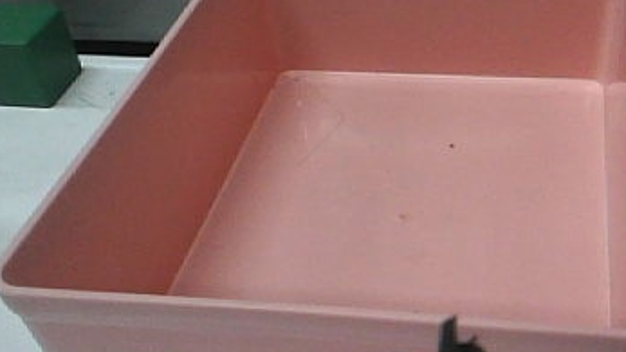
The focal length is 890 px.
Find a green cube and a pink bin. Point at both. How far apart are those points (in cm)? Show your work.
Green cube: pixel (20, 55), depth ~ 56.8 cm
Pink bin: pixel (385, 134), depth ~ 54.4 cm
Gap across the image ~ 23.8 cm
Depth gap = 56.8 - 54.4 = 2.4 cm
Straight-line distance = sqrt(gap across the image**2 + depth gap**2) = sqrt(23.8**2 + 2.4**2) = 23.9 cm
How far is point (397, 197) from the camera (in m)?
0.50
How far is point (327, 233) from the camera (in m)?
0.48
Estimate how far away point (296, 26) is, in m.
0.58
